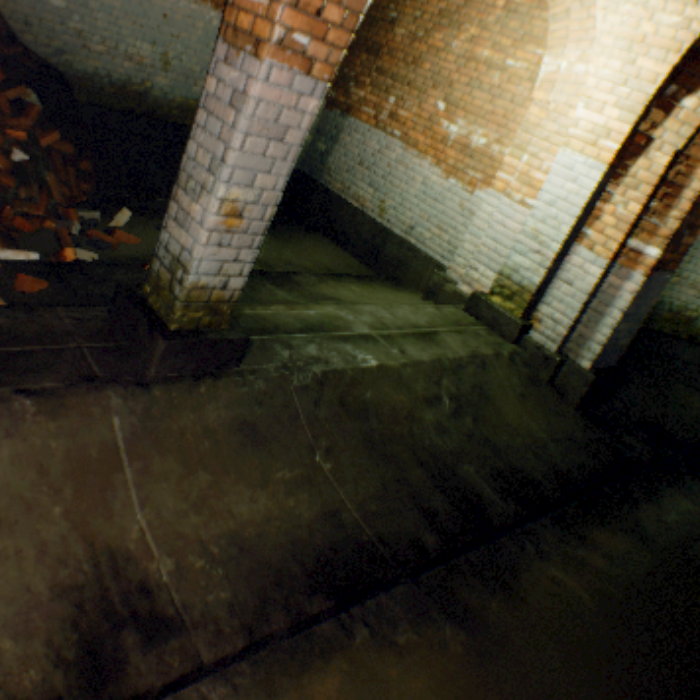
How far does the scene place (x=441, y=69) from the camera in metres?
7.45

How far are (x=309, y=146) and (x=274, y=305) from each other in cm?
487

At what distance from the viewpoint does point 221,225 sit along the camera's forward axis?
3.29 m

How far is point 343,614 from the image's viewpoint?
3.40 meters

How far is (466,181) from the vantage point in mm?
7361

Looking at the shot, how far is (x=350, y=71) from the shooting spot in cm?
839

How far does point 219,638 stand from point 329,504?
1102 mm

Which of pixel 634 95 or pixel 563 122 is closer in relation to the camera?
pixel 634 95

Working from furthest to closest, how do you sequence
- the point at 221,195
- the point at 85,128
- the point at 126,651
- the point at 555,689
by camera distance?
the point at 85,128, the point at 555,689, the point at 221,195, the point at 126,651

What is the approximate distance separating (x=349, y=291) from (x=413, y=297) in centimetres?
97

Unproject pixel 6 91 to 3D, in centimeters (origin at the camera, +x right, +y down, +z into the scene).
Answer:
(-331, -248, 541)

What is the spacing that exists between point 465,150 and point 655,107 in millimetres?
2228

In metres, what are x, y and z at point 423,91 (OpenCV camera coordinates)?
(0.91, -3.27, 7.64)

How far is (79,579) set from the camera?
2.67 m

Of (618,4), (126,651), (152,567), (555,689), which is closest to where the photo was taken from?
(126,651)

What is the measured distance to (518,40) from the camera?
6785mm

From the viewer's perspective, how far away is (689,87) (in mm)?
5375

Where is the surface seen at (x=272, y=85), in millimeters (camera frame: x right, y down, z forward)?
(-388, -1322, 2943)

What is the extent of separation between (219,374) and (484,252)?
3.91 m

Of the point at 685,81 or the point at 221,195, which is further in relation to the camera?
the point at 685,81

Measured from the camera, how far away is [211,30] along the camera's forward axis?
25.0ft

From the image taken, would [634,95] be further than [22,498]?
Yes

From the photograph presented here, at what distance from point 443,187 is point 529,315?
77.8 inches
